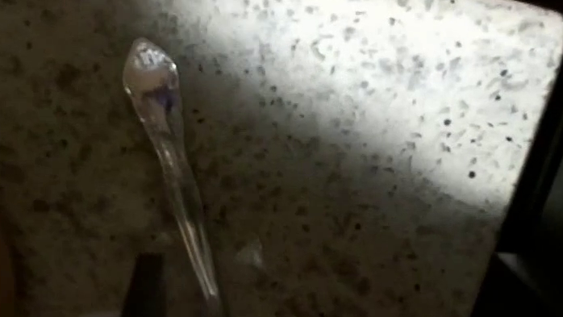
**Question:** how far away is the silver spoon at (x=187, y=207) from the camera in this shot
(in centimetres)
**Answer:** Its depth is about 21.4 cm.

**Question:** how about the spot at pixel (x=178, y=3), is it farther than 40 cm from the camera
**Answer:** nope

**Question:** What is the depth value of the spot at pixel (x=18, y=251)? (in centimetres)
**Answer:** The depth is 21.2 cm.

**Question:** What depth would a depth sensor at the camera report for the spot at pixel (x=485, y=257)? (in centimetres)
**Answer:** Estimated at 23.2 cm.

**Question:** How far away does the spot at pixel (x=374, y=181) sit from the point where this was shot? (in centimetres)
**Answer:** It's roughly 22.1 cm from the lens.

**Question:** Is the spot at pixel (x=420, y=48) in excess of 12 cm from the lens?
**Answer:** yep

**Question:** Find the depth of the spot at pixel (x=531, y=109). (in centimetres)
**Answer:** It's roughly 22.3 cm from the lens.

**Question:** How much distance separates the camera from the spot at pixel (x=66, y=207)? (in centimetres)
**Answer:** Around 21.1 cm.

